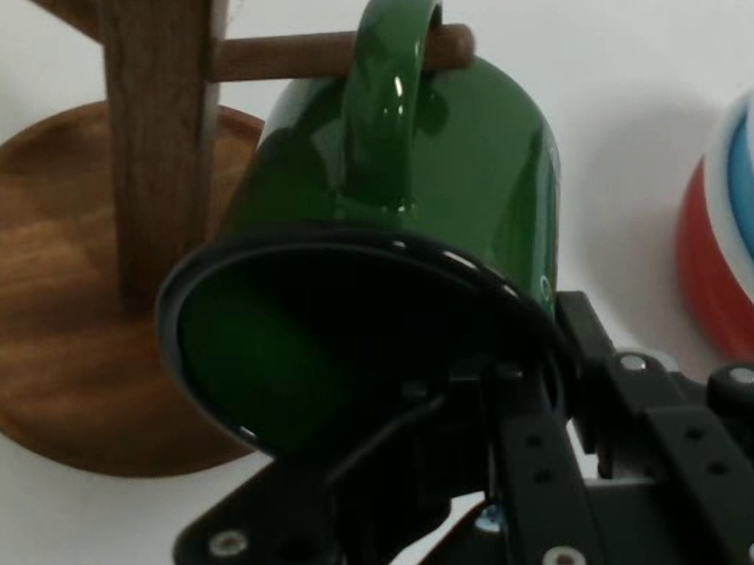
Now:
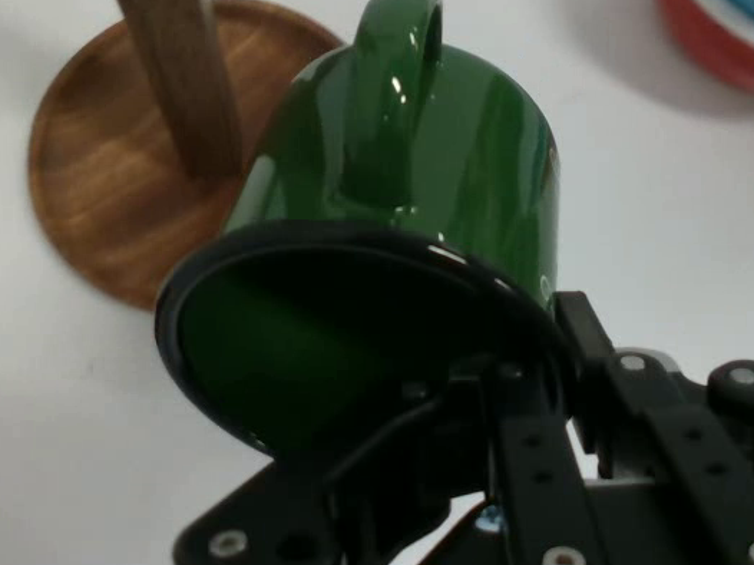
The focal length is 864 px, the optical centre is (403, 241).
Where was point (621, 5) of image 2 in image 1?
[638, 239]
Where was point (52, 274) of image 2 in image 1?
out of view
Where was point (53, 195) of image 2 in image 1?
out of view
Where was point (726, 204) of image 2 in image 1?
hidden
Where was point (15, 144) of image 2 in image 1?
out of view
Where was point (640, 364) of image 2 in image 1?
on the gripper
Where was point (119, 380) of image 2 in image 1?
out of view
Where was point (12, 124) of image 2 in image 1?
out of view
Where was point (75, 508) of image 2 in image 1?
out of view
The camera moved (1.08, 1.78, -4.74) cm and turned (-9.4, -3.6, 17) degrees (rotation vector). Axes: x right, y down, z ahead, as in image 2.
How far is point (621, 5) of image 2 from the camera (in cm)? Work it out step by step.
Same point in image 1: (638, 239)
Lens distortion: small
Corrected for the turn = (638, 239) rotated by (9.4, 3.6, -17) degrees = (669, 16)
Parallax in x = 669 - 621 = 48 px
Pixels from centre = 669 - 403 = 266 px
Depth = (focal length * move right - pixels from centre * move ahead) / parallax = (864 * 1.08 - 266 * (-4.74)) / 48 = (933.12 - (-1260.84)) / 48 = 2193.96 / 48 = 45.7 cm
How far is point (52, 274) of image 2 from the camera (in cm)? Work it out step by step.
Same point in image 1: out of view, so can't triangulate
Depth by eye ≈ 35.7 cm
